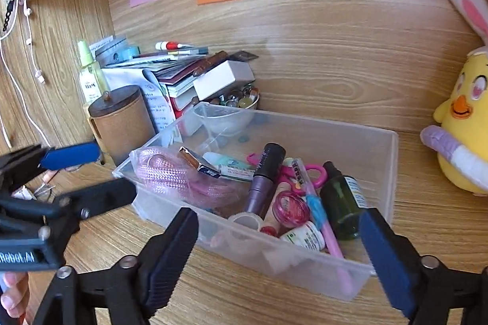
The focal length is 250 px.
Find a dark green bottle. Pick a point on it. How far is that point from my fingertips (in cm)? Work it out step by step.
Where the fingertips would meet: pixel (279, 216), depth ≈ 12.9 cm
Dark green bottle: pixel (340, 194), depth ≈ 21.6 cm
Ahead = object depth − fingertip depth = 21.6 − 12.9 = 8.7 cm
Right of the fingertips ≈ 5.6 cm
Down from the fingertips ≈ 0.5 cm
Total distance = √(ahead² + right² + down²) = √(8.7² + 5.6² + 0.5²) = 10.4 cm
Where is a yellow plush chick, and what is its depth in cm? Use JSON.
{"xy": [471, 130], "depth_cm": 19.6}
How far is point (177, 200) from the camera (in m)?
0.18
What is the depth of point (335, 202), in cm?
21.3
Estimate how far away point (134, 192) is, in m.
0.13
